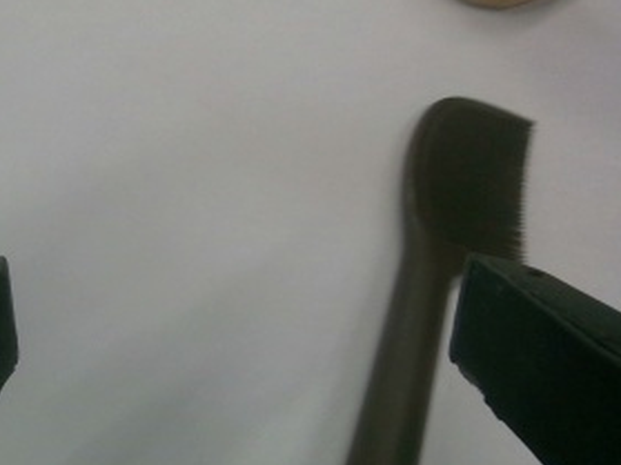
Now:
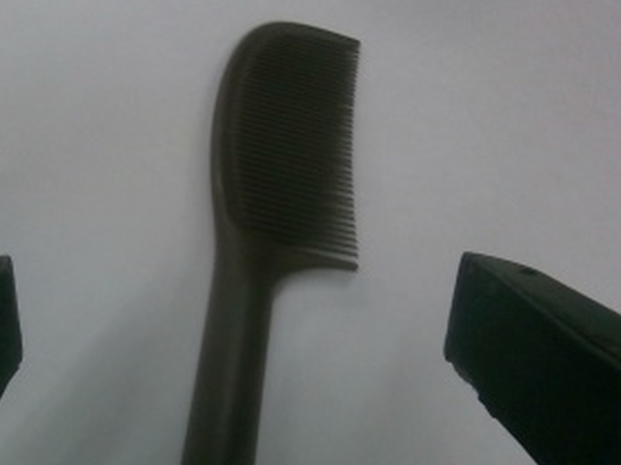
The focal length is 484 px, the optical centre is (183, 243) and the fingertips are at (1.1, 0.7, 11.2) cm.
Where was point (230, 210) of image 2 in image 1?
[419, 211]
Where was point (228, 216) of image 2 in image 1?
[416, 216]
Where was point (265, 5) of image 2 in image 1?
[450, 87]
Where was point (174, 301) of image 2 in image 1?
[358, 298]
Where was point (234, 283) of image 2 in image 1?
[417, 275]
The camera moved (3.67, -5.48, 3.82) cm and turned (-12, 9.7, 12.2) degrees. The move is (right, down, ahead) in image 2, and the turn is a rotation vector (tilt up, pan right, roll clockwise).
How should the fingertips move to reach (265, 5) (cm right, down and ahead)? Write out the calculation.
In image 1: (450, 87)
Lens distortion: small
Without the rotation = (450, 87) rotated by (12, -9.7, -12.2) degrees = (323, -66)
Parallax in y = -66 - 5 = -71 px
Pixels from centre = -66 - 243 = -309 px
Depth = (focal length * move down - pixels from centre * move ahead) / parallax = (484 * (-5.48) - (-309) * 3.82) / (-71) = (-2652.32 - (-1180.38)) / (-71) = -1471.94 / (-71) = 20.7 cm
Right of the camera ≈ 3.6 cm
Down from the camera ≈ -10.3 cm
Offset = (right, down, depth) - fingertips = (3.6, -10.3, 20.7) - (1.1, 0.7, 11.2) = (2.5, -11.0, 9.5) cm
Between the fingers? no
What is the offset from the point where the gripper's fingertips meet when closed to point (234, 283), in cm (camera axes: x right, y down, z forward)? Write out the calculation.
In image 1: (417, 275)
Lens distortion: small
Without the rotation = (417, 275) rotated by (12, -9.7, -12.2) degrees = (317, 135)
Parallax in y = 135 - 283 = -148 px
Pixels from centre = 135 - 243 = -108 px
Depth = (focal length * move down - pixels from centre * move ahead) / parallax = (484 * (-5.48) - (-108) * 3.82) / (-148) = (-2652.32 - (-412.56)) / (-148) = -2239.76 / (-148) = 15.1 cm
Right of the camera = (x - centre x) * depth / focal length = (234 - 183) * 15.1 / 484 = 1.6 cm
Down from the camera = (y - centre y) * depth / focal length = (283 - 243) * 15.1 / 484 = 1.2 cm
Offset = (right, down, depth) - fingertips = (1.6, 1.2, 15.1) - (1.1, 0.7, 11.2) = (0.5, 0.5, 3.9) cm
Between the fingers? no
